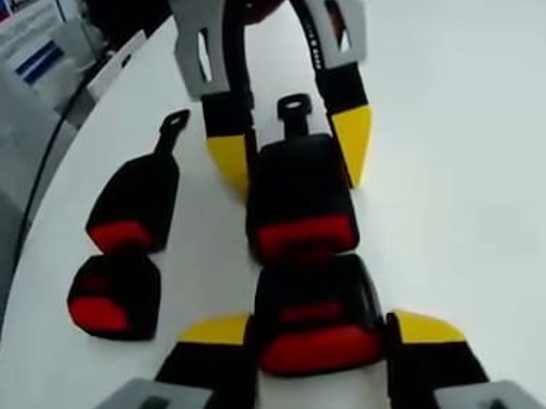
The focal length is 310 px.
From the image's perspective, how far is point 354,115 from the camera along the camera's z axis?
0.146m

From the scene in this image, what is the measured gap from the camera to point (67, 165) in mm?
288

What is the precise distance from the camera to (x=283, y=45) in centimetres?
33.9

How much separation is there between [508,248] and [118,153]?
0.315m

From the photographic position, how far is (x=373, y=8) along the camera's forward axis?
39.0 cm

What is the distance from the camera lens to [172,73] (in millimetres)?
365

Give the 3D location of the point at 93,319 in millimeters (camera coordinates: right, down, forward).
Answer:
(-93, 60, 131)

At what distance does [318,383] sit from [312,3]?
17.0 cm

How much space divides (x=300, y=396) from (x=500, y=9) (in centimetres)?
59.8

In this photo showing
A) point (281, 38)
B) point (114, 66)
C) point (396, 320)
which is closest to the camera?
point (396, 320)

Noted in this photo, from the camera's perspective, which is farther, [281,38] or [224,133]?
[281,38]

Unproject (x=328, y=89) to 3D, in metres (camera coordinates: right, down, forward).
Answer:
(0.026, -0.056, 0.141)

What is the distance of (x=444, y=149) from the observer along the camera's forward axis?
17.6 centimetres

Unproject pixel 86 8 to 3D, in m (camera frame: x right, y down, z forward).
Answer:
(-0.794, -0.758, 0.886)

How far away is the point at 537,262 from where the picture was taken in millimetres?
112

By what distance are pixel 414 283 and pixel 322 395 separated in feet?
0.219

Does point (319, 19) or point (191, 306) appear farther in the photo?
point (191, 306)

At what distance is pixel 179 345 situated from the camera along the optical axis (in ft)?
0.277

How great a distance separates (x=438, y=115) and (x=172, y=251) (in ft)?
0.680

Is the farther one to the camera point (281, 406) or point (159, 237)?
point (159, 237)

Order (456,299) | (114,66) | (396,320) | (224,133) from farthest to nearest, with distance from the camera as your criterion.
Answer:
(114,66) → (224,133) → (456,299) → (396,320)

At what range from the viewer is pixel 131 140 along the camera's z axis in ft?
0.910

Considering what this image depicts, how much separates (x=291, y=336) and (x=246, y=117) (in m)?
0.105
